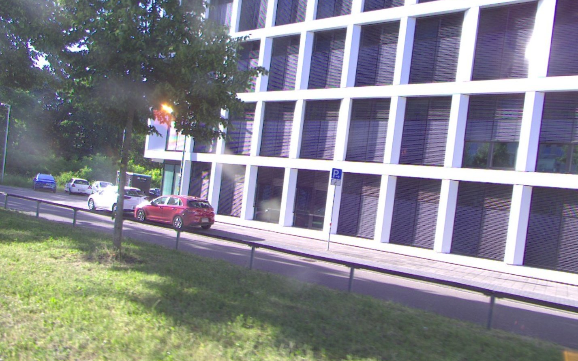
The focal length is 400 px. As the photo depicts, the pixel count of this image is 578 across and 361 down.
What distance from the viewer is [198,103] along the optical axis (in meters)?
7.68

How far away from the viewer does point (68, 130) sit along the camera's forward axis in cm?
7920

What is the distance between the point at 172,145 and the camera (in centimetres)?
2679

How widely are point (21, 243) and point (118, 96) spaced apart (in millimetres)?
3924

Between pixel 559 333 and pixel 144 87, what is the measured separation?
8842mm

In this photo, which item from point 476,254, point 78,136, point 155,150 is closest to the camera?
point 476,254

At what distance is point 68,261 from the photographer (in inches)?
287

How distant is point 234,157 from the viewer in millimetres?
23143

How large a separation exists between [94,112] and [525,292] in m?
12.1

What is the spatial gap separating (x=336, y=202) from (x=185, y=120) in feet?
37.2

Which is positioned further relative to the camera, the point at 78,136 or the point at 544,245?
the point at 78,136

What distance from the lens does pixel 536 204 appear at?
14.3 metres

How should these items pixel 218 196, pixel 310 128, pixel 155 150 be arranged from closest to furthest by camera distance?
pixel 310 128
pixel 218 196
pixel 155 150

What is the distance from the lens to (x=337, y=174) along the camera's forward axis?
52.8 ft

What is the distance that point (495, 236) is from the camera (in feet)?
49.0

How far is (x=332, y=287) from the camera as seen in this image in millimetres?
8838

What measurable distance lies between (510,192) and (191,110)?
12606 mm

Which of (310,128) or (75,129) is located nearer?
(310,128)

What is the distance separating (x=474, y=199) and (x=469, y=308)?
27.6 feet

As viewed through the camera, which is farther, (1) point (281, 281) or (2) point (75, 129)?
(2) point (75, 129)

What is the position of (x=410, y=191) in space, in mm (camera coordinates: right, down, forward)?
(5316, 476, 17139)

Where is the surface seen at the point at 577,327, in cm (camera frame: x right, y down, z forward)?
(587, 287, 751)

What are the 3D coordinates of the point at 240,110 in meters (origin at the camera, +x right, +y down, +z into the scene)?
(-0.94, -1.31, 8.14)
